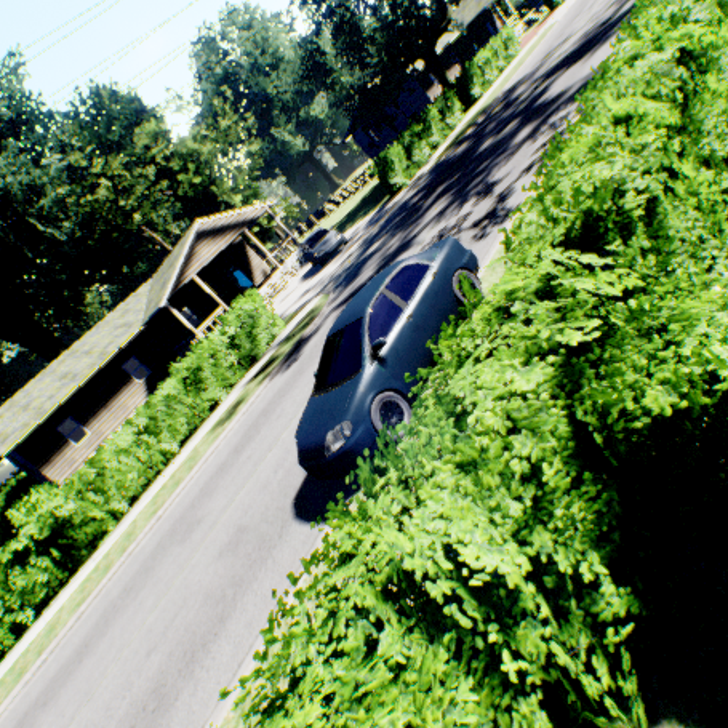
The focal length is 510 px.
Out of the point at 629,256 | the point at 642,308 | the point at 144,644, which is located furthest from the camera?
the point at 144,644

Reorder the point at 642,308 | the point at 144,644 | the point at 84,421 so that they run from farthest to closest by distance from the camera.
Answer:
the point at 84,421
the point at 144,644
the point at 642,308

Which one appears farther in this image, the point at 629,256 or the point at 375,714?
the point at 629,256

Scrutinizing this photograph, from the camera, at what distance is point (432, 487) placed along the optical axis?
3.04 meters

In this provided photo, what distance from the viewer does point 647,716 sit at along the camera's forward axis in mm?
3240

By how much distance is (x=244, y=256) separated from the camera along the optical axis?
38387 mm

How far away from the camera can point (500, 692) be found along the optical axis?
2.61 meters

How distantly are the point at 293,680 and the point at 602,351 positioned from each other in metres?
2.90

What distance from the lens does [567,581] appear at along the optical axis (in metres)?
3.17

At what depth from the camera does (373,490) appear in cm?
335

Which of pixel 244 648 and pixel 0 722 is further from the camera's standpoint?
pixel 0 722

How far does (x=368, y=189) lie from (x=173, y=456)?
32.6 meters

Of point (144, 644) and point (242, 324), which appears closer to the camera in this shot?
point (144, 644)

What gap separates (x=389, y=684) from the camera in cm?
237

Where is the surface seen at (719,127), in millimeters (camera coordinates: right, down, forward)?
(4234, -2837, 5960)

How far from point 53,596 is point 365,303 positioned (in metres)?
14.9

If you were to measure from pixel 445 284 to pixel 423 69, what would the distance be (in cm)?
4651

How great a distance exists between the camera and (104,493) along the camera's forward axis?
16.9 meters

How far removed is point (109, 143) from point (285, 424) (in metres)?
45.6

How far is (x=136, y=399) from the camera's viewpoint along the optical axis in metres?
32.2

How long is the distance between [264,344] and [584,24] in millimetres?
23496

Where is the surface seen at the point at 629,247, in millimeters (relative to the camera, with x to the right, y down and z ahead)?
(2321, -1032, 4429)

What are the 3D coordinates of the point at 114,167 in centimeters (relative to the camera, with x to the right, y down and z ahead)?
(-2172, -1721, 4357)
